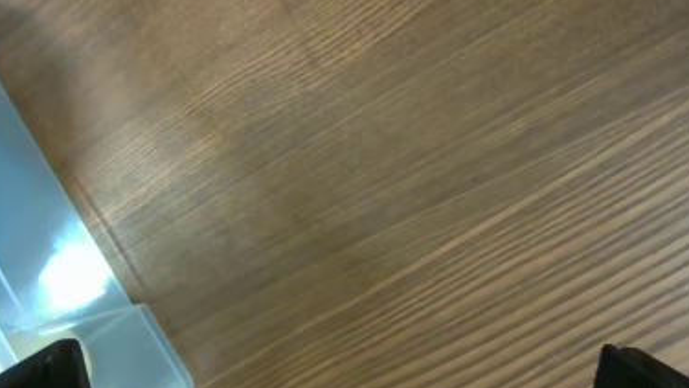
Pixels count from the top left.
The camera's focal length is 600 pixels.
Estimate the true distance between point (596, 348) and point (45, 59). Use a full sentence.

Point (45, 59) lies at a distance from point (596, 348) of about 386 mm.

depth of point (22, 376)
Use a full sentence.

From the viewpoint of this photo, point (22, 376) is 79 mm away.

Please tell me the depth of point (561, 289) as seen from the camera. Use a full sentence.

Point (561, 289) is at a depth of 328 mm.

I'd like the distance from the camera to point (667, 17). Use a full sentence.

The camera's distance to point (667, 17) comes out to 304 mm.

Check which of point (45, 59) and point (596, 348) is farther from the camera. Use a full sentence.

In terms of distance to the camera, between point (45, 59) and point (596, 348) the larger belongs to point (45, 59).

